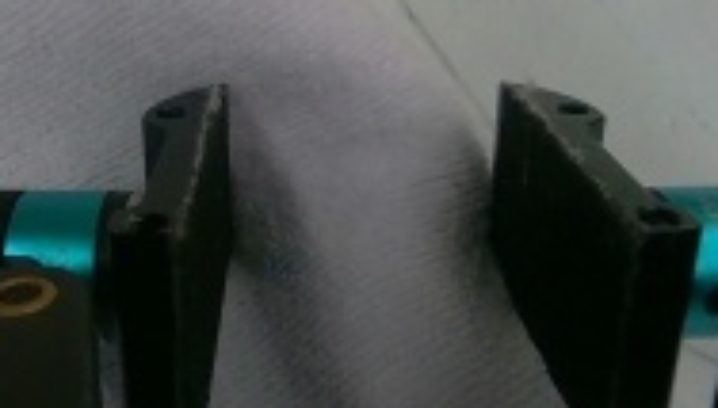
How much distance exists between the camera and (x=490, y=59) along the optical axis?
4.88 inches

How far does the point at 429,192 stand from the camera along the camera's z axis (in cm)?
9.8

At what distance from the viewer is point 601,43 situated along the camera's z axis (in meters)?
0.125

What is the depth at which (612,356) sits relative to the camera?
7.5cm

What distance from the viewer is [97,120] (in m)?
0.100

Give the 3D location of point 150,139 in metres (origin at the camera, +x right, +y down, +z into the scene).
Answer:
(-0.022, -0.007, 0.087)

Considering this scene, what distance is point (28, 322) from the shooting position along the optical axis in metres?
0.064

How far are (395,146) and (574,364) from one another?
1.25 inches

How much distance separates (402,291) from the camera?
95 mm

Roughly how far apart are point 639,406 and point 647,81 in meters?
0.061

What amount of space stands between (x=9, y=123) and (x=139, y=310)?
0.138 feet

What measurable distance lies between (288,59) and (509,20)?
42mm

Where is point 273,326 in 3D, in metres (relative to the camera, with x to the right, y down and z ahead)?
(-0.010, 0.014, 0.096)

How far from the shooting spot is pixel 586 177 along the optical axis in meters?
0.077

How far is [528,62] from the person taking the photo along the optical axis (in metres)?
0.124

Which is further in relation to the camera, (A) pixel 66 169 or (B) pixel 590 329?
(A) pixel 66 169

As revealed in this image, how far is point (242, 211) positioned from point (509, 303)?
0.032 metres

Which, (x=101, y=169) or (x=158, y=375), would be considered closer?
(x=158, y=375)

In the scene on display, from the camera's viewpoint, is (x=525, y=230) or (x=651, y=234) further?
(x=525, y=230)

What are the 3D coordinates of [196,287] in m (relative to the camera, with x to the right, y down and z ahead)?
(-0.015, 0.008, 0.078)
